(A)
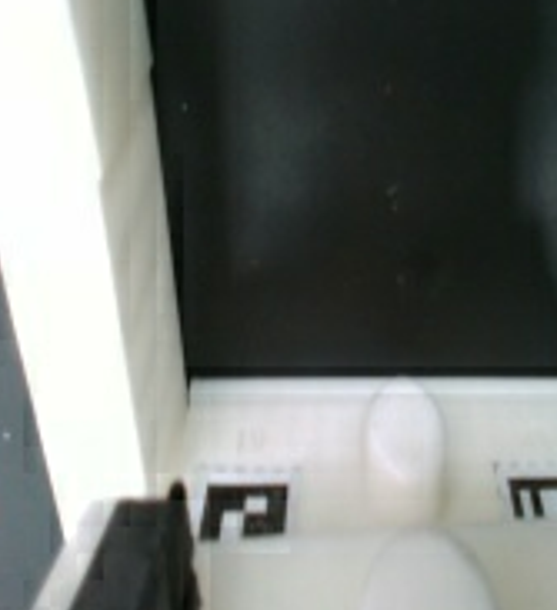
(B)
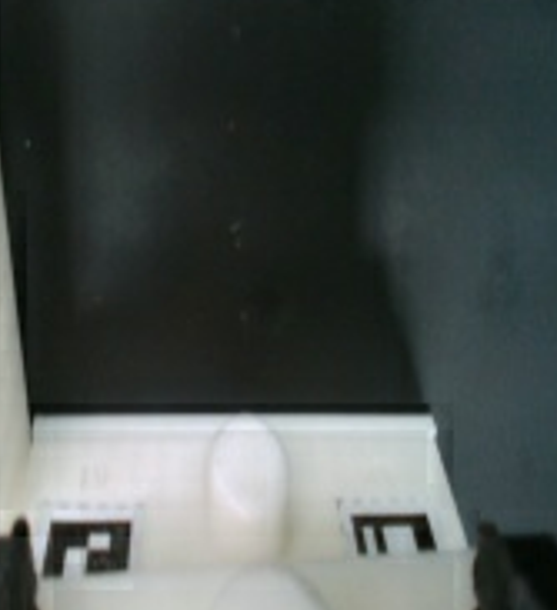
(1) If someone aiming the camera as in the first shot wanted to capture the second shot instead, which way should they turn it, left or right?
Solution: right
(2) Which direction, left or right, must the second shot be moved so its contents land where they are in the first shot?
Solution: right
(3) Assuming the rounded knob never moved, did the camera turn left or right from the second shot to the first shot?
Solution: left
